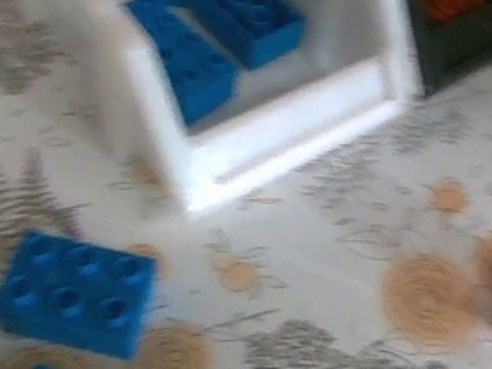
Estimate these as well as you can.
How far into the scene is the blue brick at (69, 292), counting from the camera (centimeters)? Close to 22 centimeters.
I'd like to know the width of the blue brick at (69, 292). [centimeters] I'd estimate 5 centimeters.
